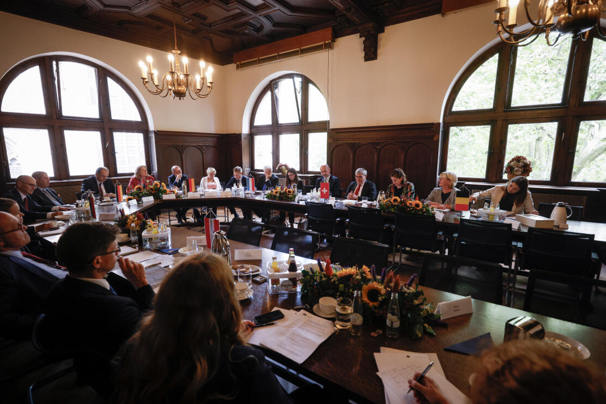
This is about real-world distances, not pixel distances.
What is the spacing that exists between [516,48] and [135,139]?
320 inches

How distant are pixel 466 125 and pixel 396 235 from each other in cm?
323

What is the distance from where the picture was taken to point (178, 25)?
6466 millimetres

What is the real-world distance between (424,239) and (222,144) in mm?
6839

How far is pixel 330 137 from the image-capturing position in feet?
22.8

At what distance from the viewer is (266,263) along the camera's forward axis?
2.19 m

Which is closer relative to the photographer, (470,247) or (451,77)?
(470,247)

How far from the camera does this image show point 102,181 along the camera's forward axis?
5.45 metres

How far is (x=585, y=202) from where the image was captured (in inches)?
187

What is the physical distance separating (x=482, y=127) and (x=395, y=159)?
164 cm

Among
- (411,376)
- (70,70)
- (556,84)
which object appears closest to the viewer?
(411,376)

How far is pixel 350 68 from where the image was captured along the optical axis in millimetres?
6436

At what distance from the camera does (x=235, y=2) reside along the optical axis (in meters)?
5.31

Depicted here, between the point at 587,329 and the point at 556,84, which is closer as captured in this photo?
the point at 587,329

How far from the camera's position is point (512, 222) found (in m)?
3.23

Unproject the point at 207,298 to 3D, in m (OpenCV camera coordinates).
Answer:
(-0.28, 0.28, 0.84)

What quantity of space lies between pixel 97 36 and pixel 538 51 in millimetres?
8374

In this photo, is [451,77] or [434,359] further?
[451,77]

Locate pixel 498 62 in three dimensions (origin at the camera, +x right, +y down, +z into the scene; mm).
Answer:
(3452, -2471, 5250)

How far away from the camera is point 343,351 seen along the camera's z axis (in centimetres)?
124

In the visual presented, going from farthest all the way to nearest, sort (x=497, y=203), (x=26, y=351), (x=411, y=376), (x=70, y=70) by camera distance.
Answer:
(x=70, y=70), (x=497, y=203), (x=26, y=351), (x=411, y=376)

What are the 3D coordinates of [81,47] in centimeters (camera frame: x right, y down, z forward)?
(-453, -315, 586)

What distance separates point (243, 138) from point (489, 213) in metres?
6.64
